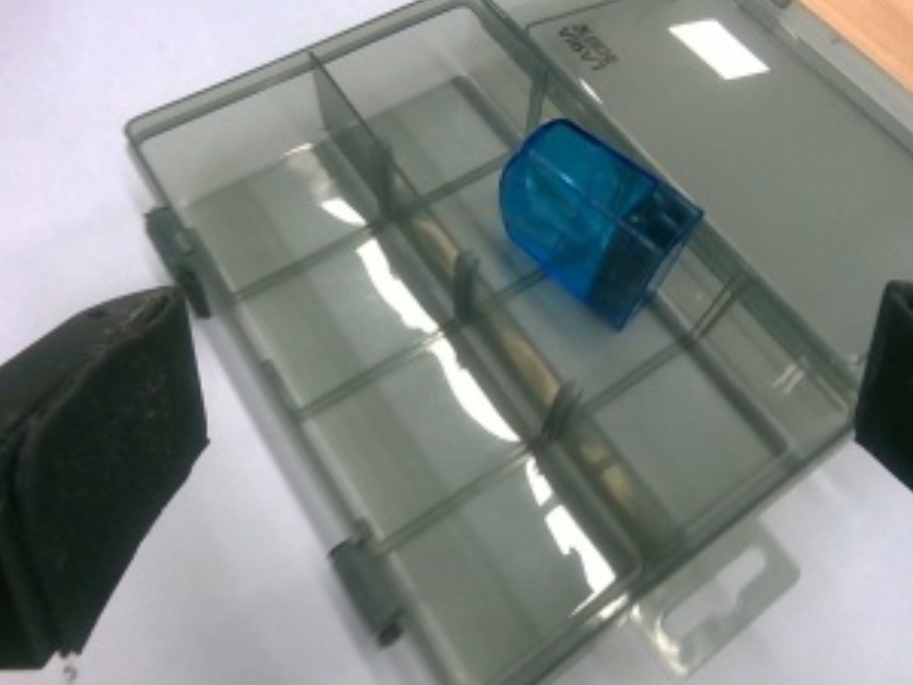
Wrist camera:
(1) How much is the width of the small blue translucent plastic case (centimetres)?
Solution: 5.7 cm.
